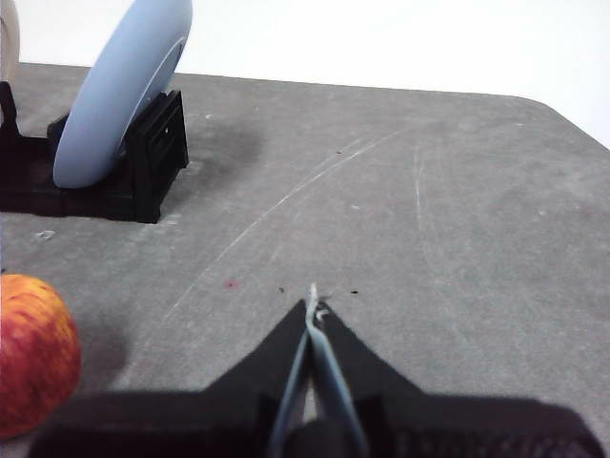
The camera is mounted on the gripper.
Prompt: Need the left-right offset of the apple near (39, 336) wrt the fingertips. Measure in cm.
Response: Roughly 12.0 cm left.

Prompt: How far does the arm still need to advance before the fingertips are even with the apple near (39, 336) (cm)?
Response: Around 4.5 cm forward.

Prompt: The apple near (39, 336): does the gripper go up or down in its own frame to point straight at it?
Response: The gripper should go down.

